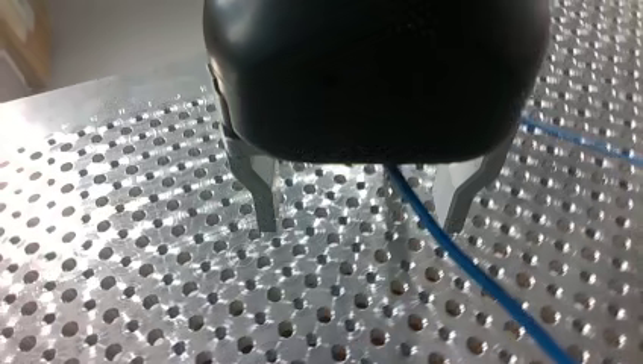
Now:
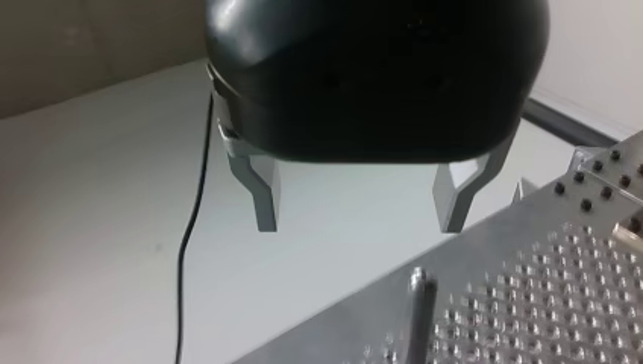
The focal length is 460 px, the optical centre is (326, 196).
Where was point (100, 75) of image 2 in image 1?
out of view
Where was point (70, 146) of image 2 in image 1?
out of view
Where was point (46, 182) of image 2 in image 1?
[126, 21]
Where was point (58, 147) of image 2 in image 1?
out of view
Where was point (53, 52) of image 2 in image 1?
out of view
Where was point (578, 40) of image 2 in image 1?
out of view
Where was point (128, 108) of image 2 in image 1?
out of view
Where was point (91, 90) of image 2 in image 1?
out of view
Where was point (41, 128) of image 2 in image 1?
out of view
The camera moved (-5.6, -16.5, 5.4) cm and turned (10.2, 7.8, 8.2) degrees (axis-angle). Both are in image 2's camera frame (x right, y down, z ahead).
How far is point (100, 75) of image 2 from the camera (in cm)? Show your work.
In image 1: out of view, so can't triangulate
Depth by eye ≈ 206.6 cm
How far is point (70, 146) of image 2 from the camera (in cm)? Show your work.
In image 1: out of view, so can't triangulate
Depth by eye ≈ 175.5 cm
